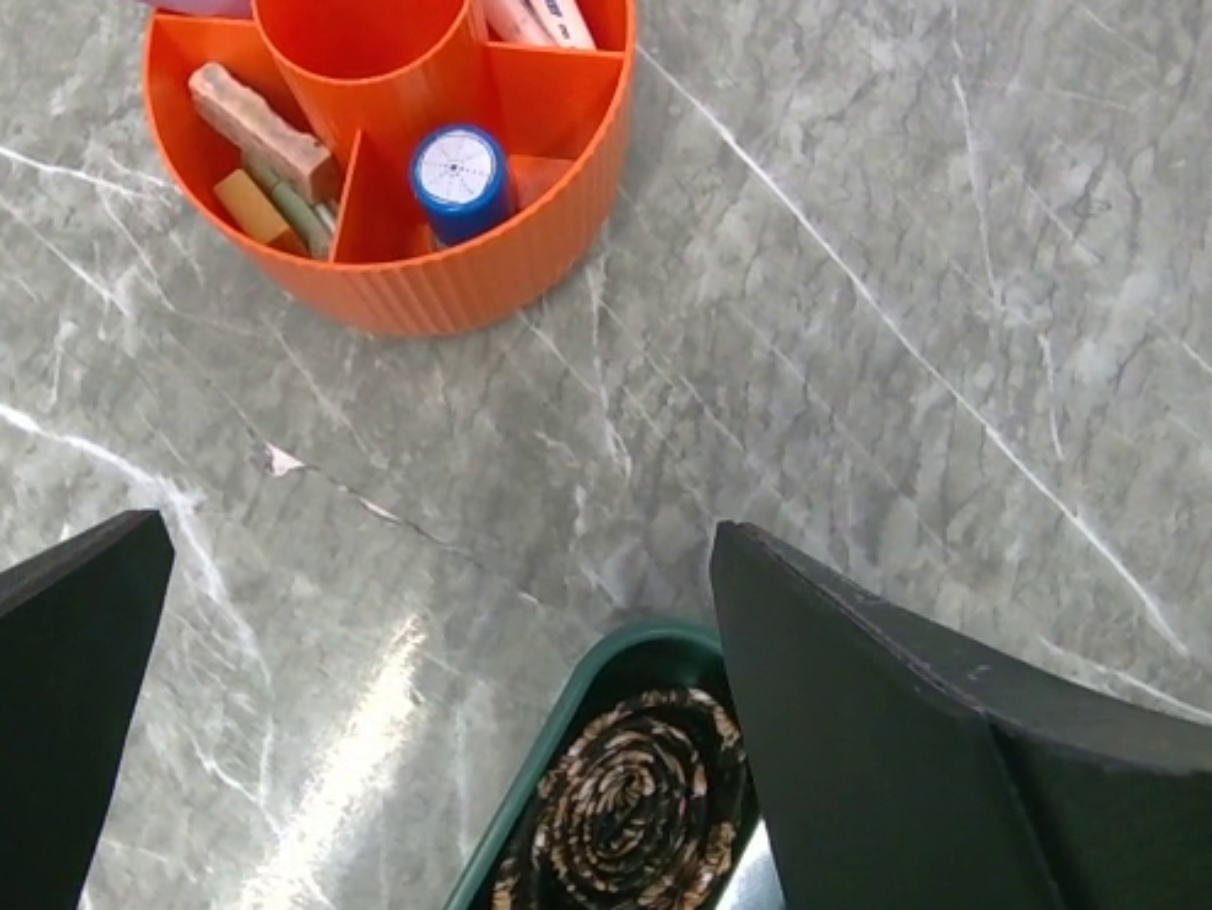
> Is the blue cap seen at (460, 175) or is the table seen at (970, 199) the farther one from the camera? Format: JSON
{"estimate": "table"}
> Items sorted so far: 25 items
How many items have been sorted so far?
So far, 25 items have been sorted.
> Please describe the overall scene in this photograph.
A divided orange organizer holding several small items stands on a grey, marble-patterned surface. A green tray containing a coiled, dark and tan patterned item is partly visible at the bottom. Two dark gripper jaws extend into the view from the left and right sides.
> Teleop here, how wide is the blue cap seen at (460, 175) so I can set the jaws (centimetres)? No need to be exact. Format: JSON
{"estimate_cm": 3}
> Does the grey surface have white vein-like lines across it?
Yes, white vein-like lines run across the grey surface.
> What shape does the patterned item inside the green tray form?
A coiled spiral
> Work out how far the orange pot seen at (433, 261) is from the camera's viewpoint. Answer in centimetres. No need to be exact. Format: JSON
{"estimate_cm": 27}
